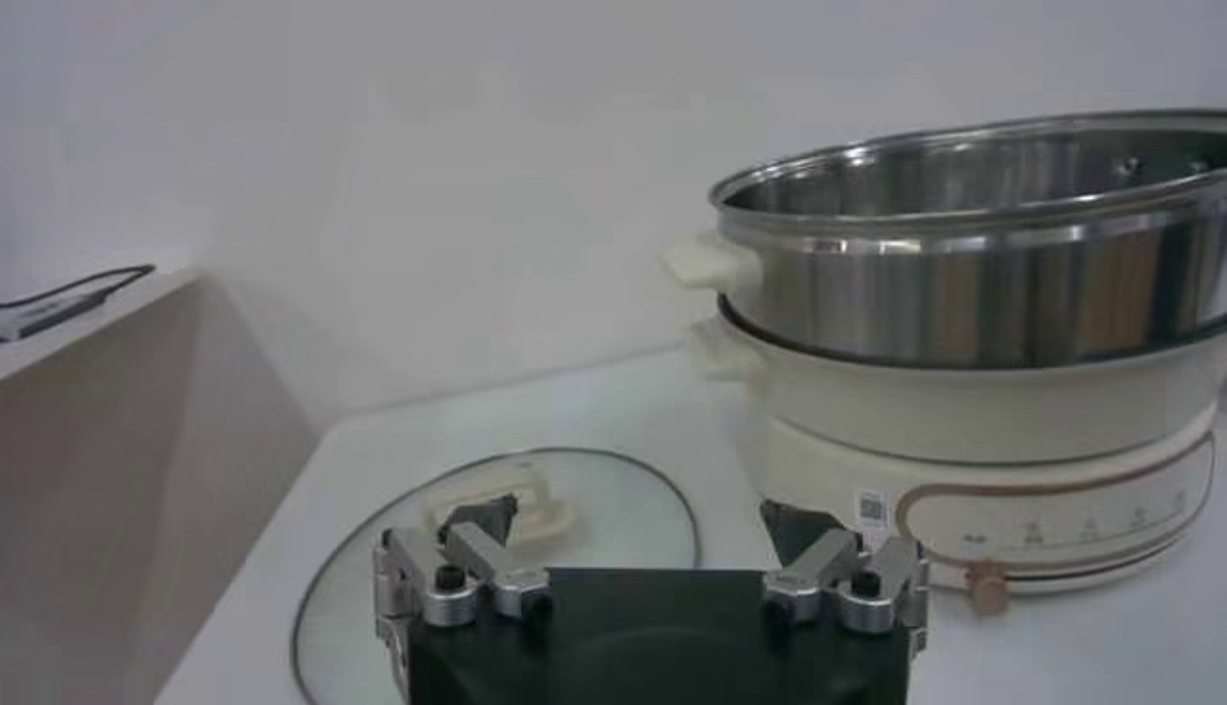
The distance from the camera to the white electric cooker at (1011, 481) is 313 mm.
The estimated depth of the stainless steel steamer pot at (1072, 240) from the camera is 258 mm.
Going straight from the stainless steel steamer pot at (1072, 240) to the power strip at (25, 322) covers 647 mm.
